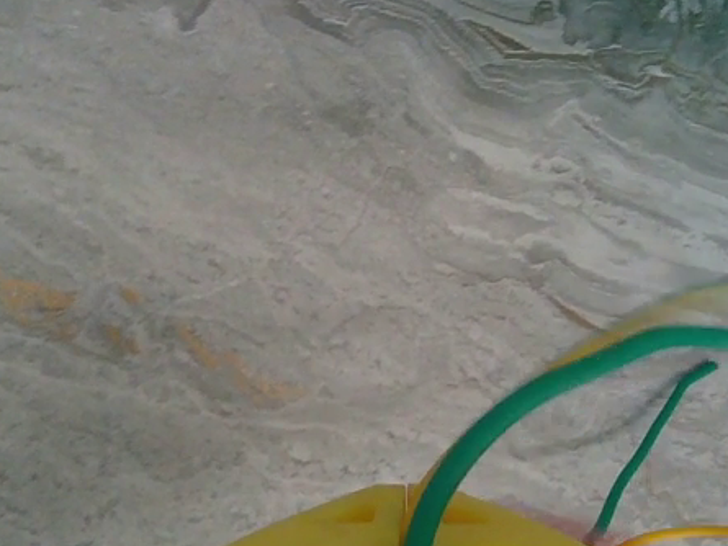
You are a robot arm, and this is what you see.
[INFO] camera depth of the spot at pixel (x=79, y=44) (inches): 6
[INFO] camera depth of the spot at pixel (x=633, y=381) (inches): 7
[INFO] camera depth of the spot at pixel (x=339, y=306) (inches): 6
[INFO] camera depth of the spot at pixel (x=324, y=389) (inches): 6
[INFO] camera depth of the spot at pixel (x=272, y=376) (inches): 6
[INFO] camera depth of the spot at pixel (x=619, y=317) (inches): 7
